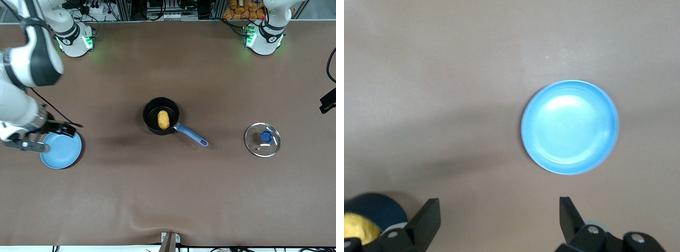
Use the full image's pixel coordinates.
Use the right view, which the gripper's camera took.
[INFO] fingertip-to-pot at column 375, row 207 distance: 0.392 meters.
